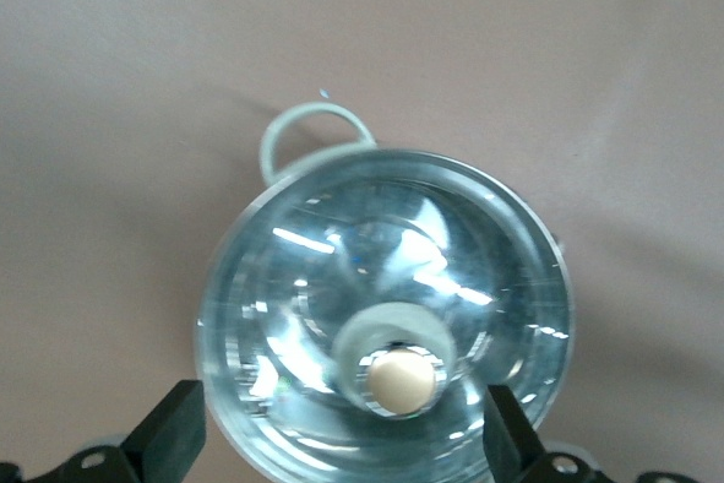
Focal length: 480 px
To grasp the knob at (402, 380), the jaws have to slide right.
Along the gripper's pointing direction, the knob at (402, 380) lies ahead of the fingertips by 7.0 cm.
